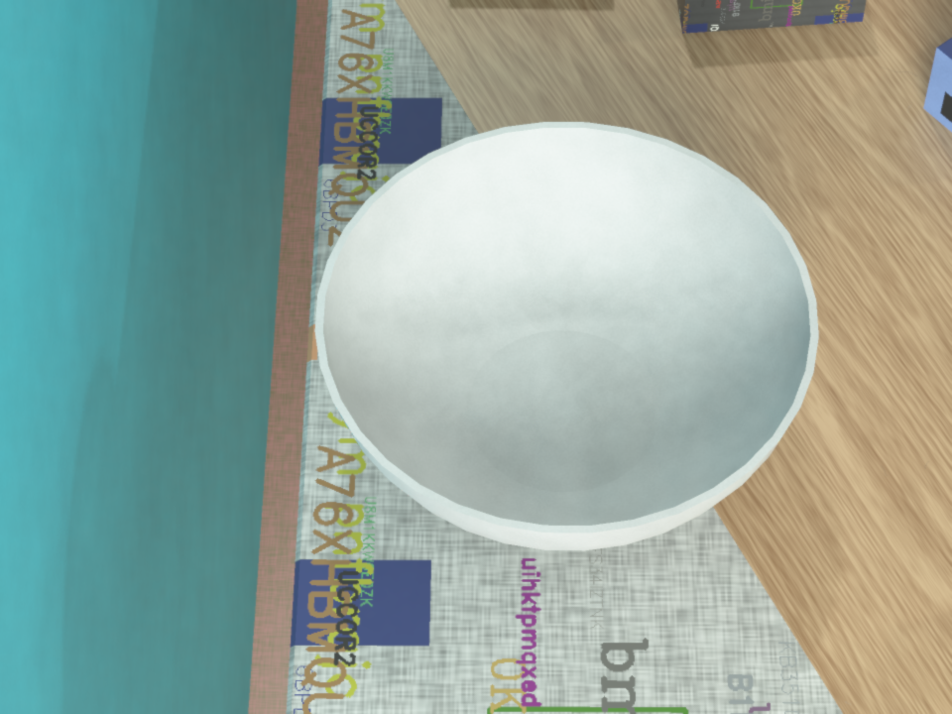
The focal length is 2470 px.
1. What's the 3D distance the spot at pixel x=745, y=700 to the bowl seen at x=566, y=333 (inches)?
6.8 inches.
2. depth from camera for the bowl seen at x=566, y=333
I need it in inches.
39.0 inches.
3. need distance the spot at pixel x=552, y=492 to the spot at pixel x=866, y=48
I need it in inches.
10.6 inches.
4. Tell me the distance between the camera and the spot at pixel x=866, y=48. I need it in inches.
42.5 inches.
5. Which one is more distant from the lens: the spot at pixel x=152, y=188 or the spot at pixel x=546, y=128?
The spot at pixel x=152, y=188.
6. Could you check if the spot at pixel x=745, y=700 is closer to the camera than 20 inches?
No.
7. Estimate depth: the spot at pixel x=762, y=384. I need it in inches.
37.1 inches.
